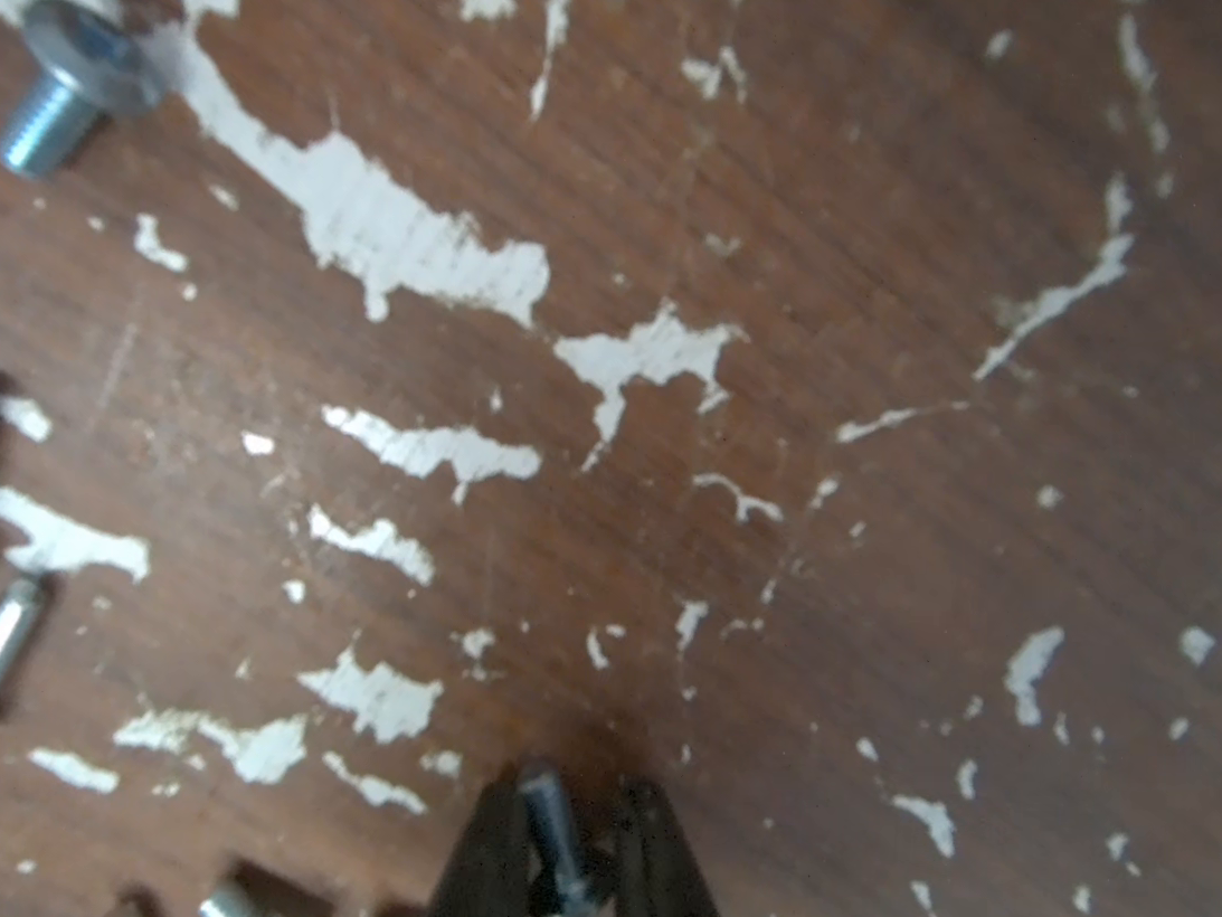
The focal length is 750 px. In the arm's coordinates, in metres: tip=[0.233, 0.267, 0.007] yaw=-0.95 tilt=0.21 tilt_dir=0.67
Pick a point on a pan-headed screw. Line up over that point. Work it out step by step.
Pan-headed screw: pixel (576, 881)
Where the gripper would land: (567, 833)
Error right in the picture ≈ 0.001 m
Error up in the picture ≈ -0.004 m
Picture right, in the arm's axes = (cos(yaw), sin(yaw)) = (cos(-0.95), sin(-0.95)) = (0.582, -0.813)
Picture up, in the arm's axes = (-sin(yaw), cos(yaw)) = (0.813, 0.582)
Move = error right · picture right + error up · picture up = 0.001 · (0.582, -0.813) + (-0.004) · (0.813, 0.582) = (-0.003, -0.003) m
New position = tip + move = (0.233, 0.267) + (-0.003, -0.003) = (0.230, 0.264) m
Length of the move = √((-0.003)² + (-0.003)²) = 0.004 m
Already lined up (within 0.02 m)? 0.004 < 0.02, so yes
